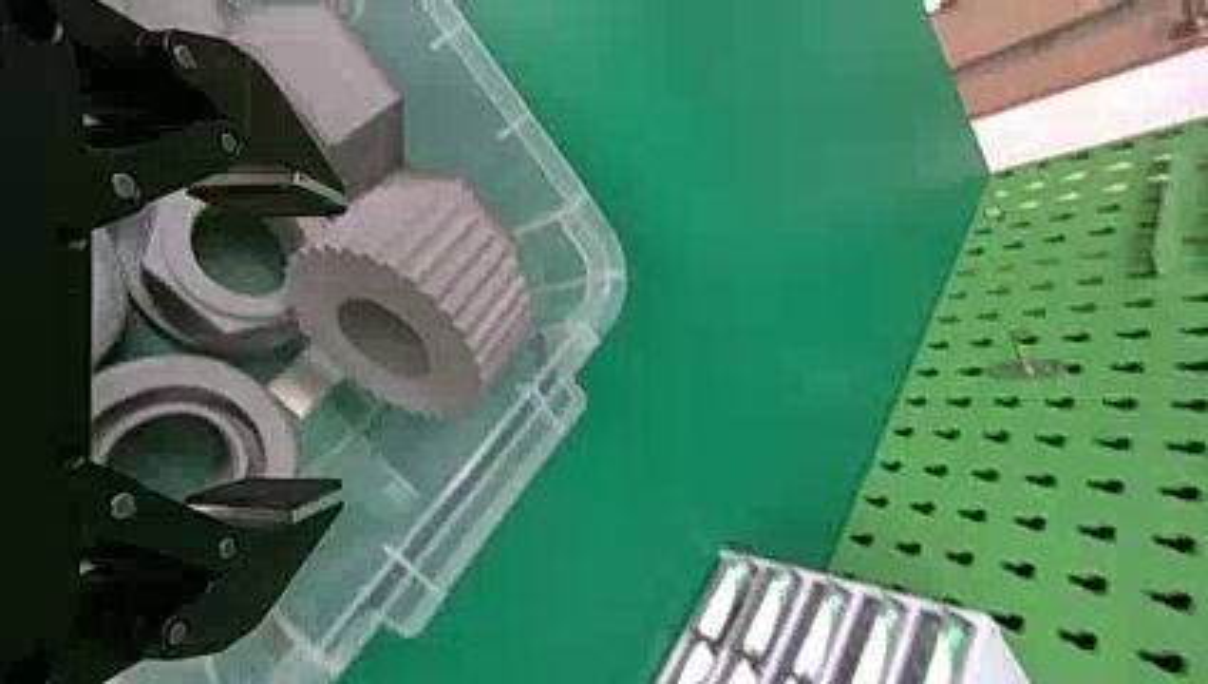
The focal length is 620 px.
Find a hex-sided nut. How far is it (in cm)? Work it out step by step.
Position in the image: (240, 317)
Opposite edges: (151, 222), (271, 347)
Size in the image = √((271 - 151)² + (347 - 222)²) = 173 px
Actual size ≈ 8.0 cm
Depth = focal length · actual size / size in the image = 620 · 8.0 / 173 = 28.7 cm
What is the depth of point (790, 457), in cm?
63.6
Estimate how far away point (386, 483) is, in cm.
29.7
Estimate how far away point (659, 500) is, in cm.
52.3
